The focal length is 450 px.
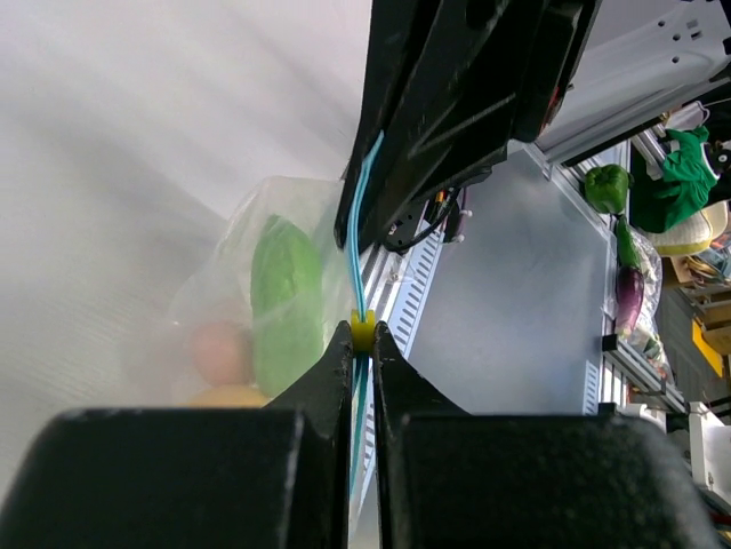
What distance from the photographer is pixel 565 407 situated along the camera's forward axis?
64.3cm

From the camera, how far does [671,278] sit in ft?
8.159

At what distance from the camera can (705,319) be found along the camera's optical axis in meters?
3.902

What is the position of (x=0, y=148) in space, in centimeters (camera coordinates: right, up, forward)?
(-25.9, 9.1, 31.0)

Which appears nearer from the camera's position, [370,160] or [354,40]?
[370,160]

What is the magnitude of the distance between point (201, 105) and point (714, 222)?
1.769m

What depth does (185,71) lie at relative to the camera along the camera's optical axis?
413 mm

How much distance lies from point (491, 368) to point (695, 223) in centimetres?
132.6

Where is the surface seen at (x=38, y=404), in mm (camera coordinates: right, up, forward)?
(-215, -82, 287)

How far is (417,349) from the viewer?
1.626 ft

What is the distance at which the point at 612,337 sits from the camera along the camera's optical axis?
74.8cm

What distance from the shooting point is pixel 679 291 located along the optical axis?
361.3 cm

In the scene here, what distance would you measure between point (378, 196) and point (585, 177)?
86.3 centimetres

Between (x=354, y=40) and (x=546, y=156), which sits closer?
(x=354, y=40)

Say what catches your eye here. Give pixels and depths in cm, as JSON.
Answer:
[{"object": "cluttered shelf", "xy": [715, 313], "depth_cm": 387.3}]

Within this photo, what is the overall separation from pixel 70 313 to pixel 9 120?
14.7 cm

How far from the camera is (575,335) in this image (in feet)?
2.332

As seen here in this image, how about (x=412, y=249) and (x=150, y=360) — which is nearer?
(x=150, y=360)
